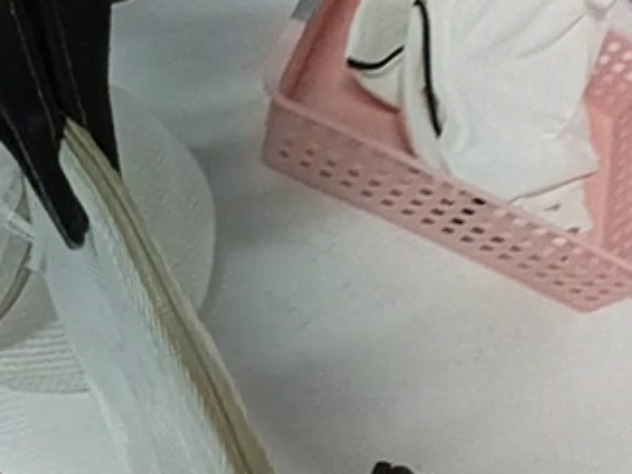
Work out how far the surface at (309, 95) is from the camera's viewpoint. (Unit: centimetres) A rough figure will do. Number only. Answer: 47
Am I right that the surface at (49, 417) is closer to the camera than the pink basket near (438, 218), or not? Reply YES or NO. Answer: YES.
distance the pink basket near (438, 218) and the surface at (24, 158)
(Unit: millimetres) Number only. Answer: 313
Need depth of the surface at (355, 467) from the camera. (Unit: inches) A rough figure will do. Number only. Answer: 15
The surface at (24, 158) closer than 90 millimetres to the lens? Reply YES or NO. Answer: NO.
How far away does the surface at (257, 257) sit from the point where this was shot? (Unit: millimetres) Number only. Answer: 413
